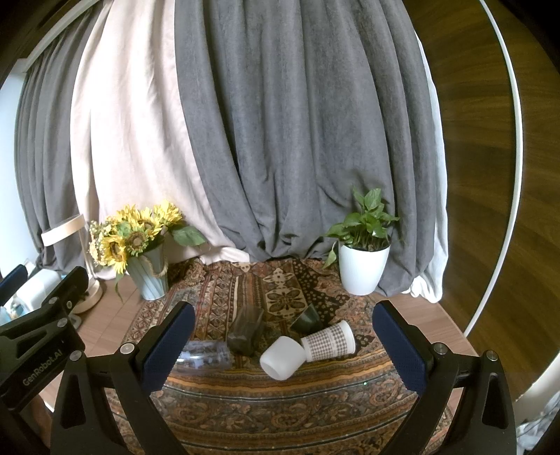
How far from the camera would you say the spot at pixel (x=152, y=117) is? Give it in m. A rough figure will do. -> 0.44 m
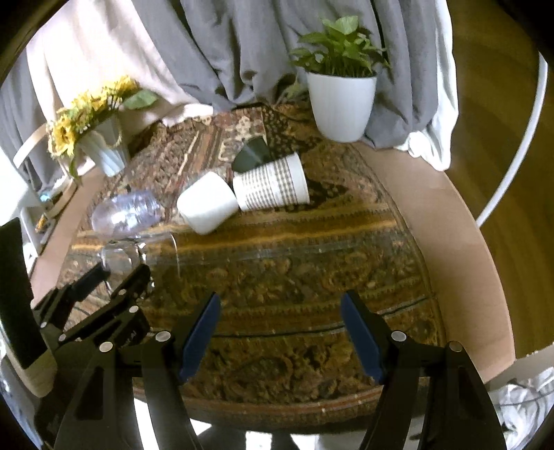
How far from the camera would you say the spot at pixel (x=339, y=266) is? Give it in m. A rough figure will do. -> 0.23 m
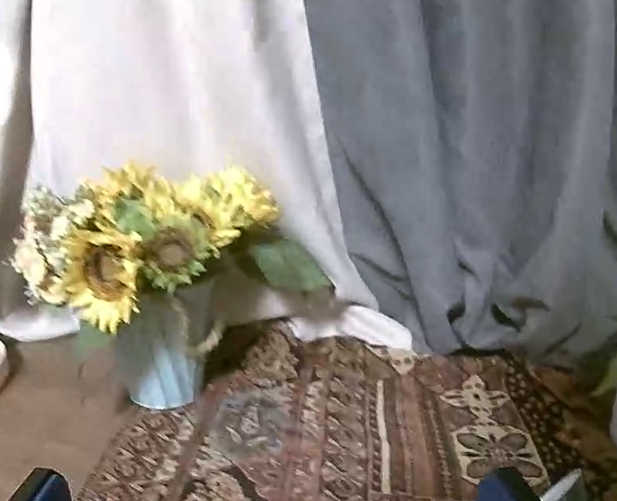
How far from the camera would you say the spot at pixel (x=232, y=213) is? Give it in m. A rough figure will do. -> 0.49 m
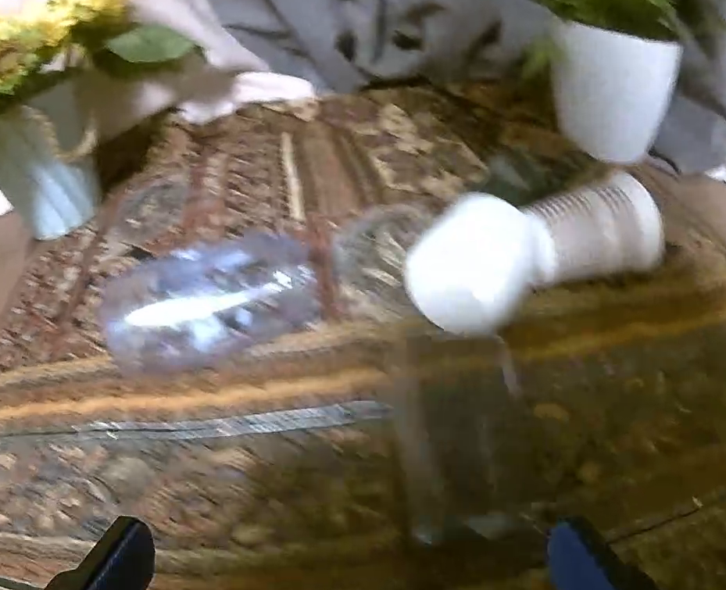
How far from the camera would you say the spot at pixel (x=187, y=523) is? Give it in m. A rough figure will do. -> 0.20 m
